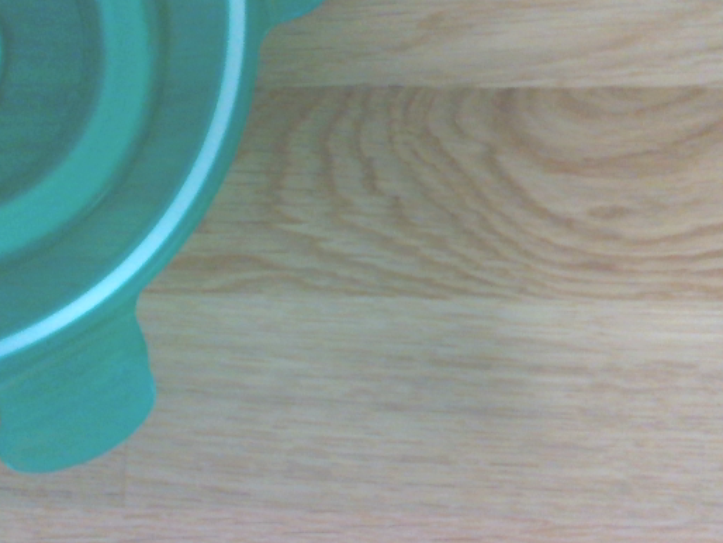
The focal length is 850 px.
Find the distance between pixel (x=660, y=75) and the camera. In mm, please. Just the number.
211
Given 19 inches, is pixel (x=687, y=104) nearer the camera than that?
Yes.
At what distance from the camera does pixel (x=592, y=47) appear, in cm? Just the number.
21.1
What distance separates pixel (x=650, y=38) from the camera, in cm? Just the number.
21.1
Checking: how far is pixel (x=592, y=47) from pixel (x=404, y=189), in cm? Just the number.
5.7
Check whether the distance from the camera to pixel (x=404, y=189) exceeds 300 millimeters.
No.
